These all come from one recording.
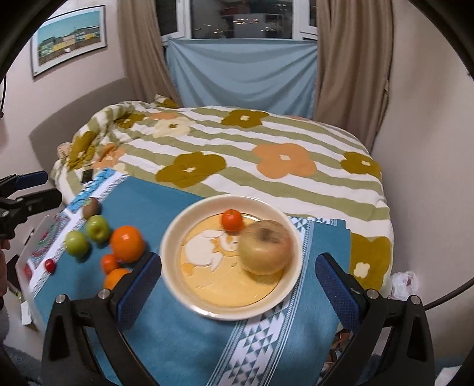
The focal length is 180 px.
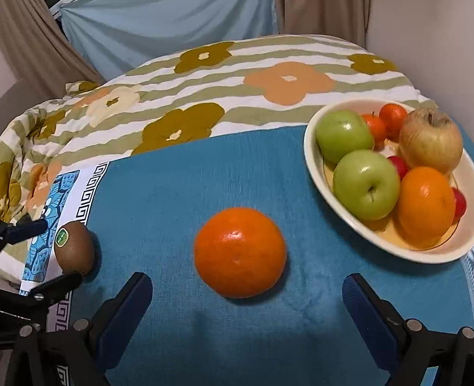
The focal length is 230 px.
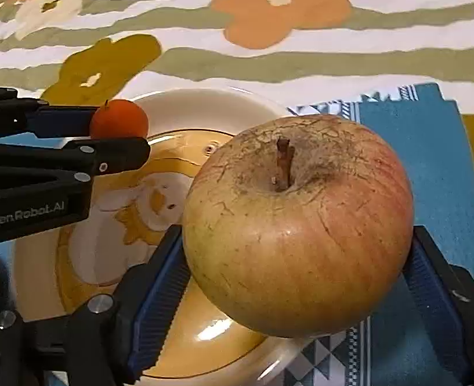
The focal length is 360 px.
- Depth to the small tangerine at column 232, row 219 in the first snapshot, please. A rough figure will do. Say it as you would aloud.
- Two hundred seventy-eight millimetres
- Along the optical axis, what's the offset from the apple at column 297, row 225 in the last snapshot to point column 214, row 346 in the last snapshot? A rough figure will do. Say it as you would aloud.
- Ninety-three millimetres
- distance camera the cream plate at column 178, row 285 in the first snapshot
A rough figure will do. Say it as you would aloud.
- Two hundred thirteen millimetres
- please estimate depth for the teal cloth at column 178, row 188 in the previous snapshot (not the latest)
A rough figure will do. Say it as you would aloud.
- Two hundred thirty-three millimetres
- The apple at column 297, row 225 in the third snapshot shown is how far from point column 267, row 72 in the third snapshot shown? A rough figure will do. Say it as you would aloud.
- Five hundred twenty millimetres
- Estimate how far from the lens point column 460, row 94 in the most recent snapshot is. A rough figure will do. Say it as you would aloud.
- Four hundred thirty-two millimetres
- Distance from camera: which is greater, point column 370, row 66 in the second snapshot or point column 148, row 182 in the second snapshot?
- Point column 370, row 66 in the second snapshot
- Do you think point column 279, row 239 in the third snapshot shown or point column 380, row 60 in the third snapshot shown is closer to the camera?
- Point column 279, row 239 in the third snapshot shown
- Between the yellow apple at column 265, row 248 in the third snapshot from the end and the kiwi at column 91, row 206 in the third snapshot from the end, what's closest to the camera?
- The yellow apple
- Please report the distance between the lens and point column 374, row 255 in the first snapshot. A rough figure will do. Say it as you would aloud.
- Four hundred six millimetres
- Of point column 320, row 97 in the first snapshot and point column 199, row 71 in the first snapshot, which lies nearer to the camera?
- Point column 320, row 97 in the first snapshot
